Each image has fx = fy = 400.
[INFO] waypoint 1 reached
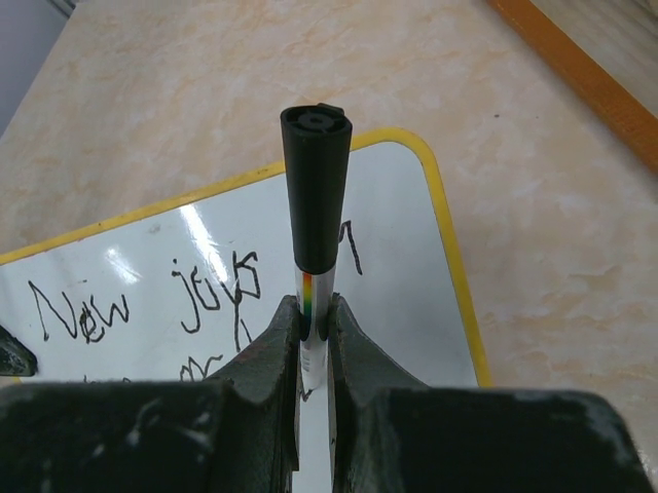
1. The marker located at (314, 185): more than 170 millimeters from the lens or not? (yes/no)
No
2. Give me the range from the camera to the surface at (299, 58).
433 millimeters
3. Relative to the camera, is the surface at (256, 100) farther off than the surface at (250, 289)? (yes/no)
Yes
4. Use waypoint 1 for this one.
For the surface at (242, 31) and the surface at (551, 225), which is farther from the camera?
The surface at (242, 31)
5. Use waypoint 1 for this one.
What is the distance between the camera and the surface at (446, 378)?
187 millimeters
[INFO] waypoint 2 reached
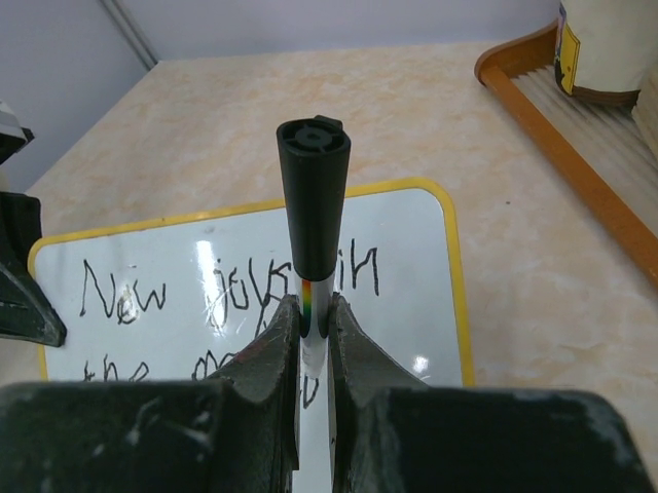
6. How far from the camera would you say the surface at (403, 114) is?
487 millimeters
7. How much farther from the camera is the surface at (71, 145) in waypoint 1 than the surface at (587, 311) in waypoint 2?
260 millimeters
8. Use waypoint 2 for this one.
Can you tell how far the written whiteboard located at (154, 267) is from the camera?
260 millimeters
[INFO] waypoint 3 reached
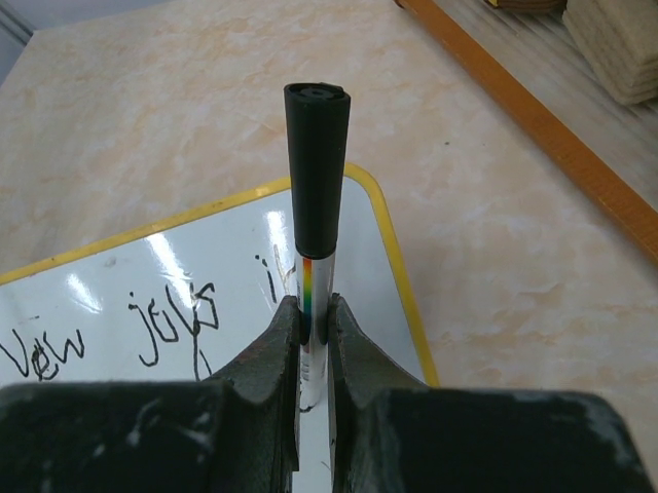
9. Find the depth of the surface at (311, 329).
131 millimeters
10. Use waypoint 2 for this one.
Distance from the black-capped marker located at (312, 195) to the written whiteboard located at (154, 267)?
215 millimeters
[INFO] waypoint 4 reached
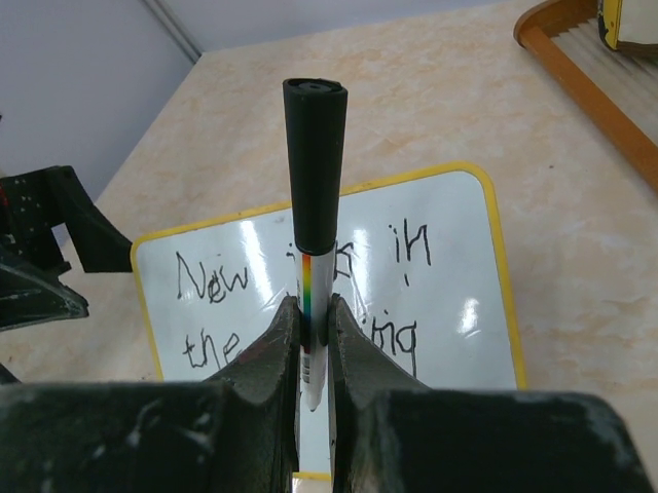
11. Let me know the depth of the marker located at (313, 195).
89 millimeters
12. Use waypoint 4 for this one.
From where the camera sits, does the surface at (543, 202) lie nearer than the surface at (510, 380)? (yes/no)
No
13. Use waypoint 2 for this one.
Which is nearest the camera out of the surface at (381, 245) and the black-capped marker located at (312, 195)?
The black-capped marker located at (312, 195)
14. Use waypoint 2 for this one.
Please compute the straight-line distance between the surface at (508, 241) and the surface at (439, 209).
168 millimeters
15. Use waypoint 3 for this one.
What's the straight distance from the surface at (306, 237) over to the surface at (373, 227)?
85 millimeters
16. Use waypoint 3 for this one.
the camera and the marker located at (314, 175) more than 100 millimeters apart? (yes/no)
No
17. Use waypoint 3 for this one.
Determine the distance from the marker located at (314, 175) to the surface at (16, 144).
680 millimeters
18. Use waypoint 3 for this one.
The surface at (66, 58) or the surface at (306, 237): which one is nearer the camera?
The surface at (306, 237)
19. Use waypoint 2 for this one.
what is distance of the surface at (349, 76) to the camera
575 millimeters
